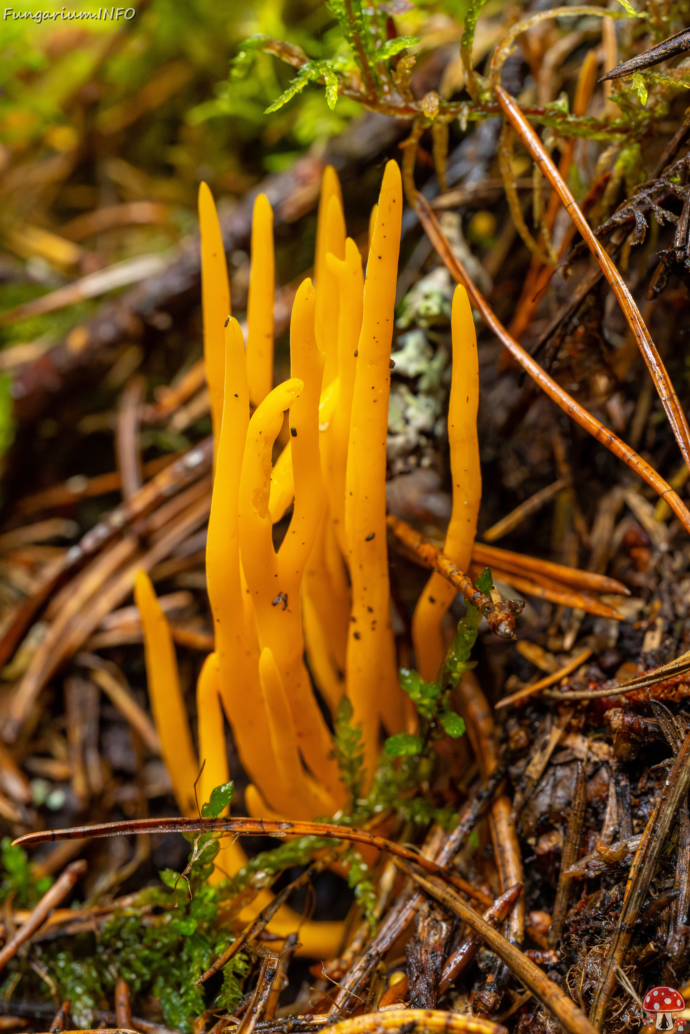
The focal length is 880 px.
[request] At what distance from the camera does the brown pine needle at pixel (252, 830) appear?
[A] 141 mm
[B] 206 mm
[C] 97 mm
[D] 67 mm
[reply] D
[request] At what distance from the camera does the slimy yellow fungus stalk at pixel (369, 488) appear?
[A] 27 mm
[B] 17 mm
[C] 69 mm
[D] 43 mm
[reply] C
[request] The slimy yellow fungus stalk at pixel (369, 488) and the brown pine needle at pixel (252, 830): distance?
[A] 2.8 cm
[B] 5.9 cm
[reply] A
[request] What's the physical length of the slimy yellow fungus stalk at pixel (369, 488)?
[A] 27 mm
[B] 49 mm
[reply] B
